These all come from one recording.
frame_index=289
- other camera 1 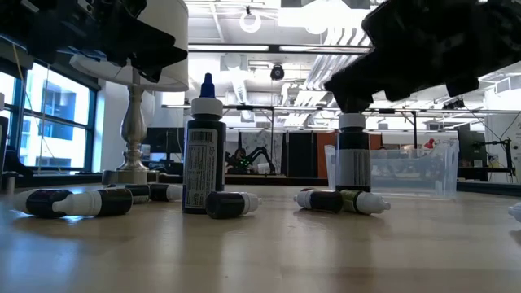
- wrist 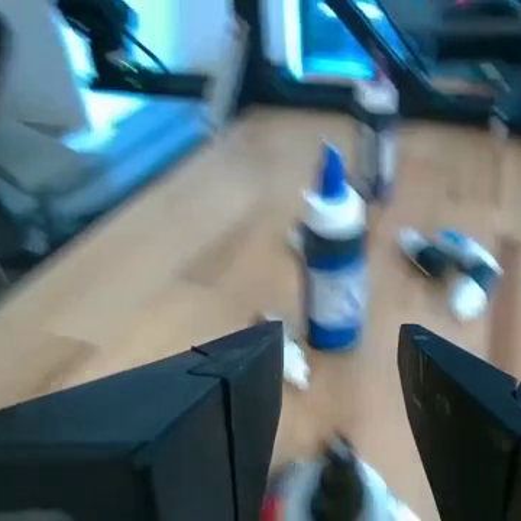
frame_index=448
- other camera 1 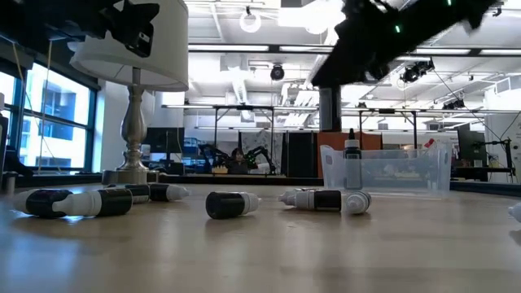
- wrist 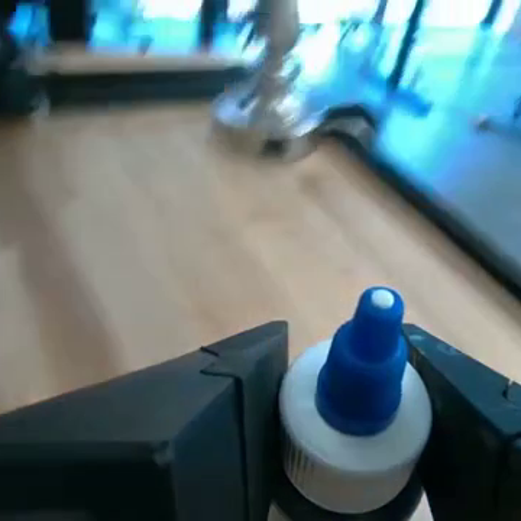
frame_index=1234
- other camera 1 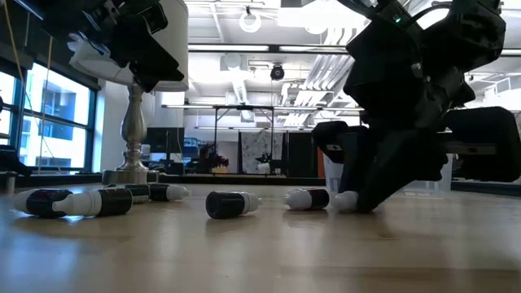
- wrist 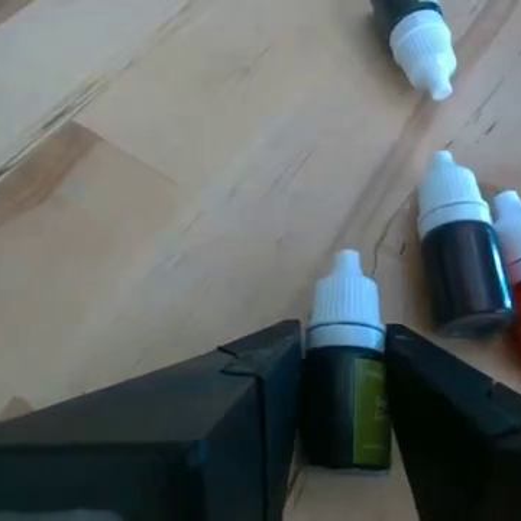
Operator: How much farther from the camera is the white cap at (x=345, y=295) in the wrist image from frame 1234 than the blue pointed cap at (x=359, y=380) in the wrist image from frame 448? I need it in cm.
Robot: 3
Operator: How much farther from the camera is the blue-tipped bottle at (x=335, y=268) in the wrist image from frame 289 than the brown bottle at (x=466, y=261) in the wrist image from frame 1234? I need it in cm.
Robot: 13
